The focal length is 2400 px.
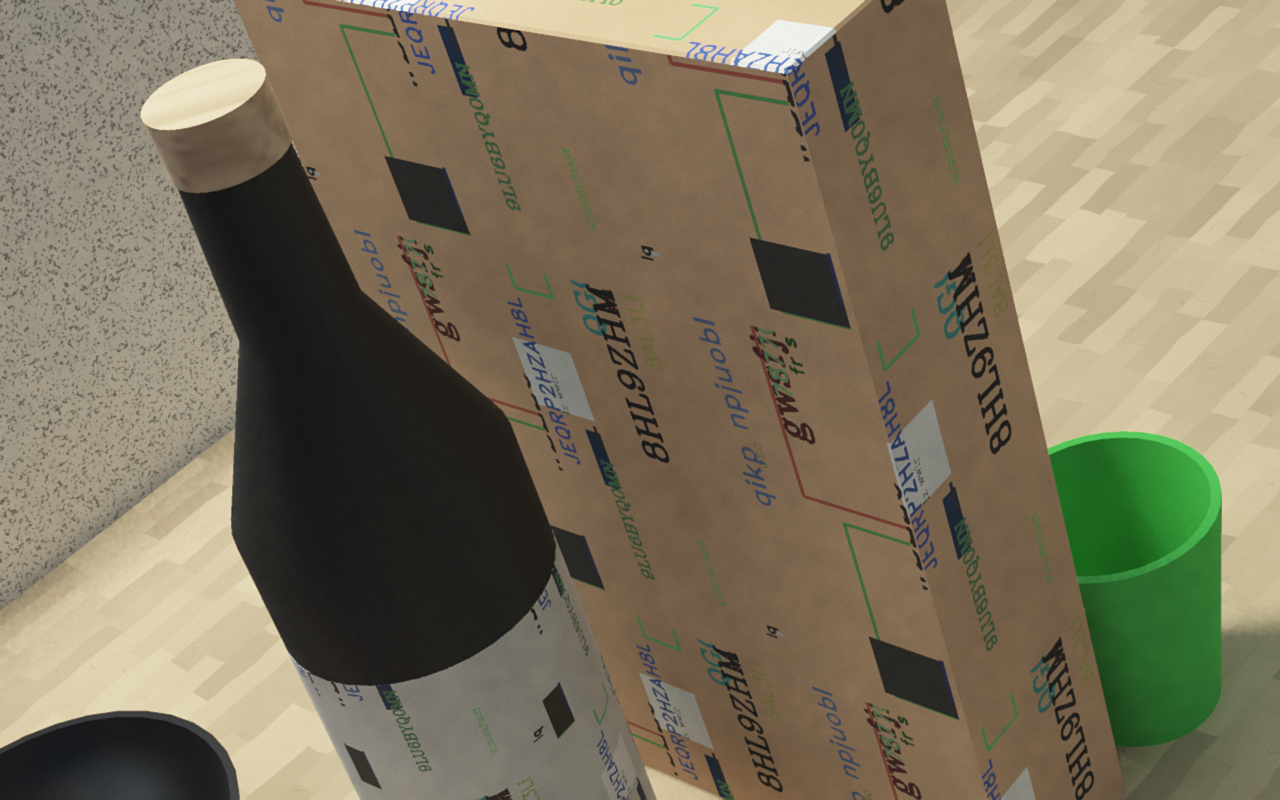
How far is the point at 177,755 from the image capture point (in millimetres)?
798

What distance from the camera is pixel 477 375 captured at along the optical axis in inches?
27.11

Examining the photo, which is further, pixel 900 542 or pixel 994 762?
pixel 994 762

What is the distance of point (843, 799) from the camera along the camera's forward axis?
701 mm

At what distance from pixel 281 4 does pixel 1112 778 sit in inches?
12.70

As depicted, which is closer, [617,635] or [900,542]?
[900,542]

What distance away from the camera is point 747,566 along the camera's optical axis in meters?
0.656

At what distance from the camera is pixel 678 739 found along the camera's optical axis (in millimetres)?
746

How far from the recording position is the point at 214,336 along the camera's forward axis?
3.223ft

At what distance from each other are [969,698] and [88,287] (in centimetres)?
44.4

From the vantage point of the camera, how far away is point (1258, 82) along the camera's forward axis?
99.5 cm

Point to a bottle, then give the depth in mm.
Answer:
(383, 497), 577 mm

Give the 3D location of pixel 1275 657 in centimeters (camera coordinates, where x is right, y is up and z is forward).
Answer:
(19.4, -7.9, 73.4)

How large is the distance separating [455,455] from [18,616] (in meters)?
0.407

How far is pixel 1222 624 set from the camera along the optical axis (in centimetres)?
75.2

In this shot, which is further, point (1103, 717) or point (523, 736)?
point (1103, 717)

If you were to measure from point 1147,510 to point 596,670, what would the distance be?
0.619 ft

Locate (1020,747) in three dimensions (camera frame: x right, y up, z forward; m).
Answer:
(0.104, -0.095, 0.656)
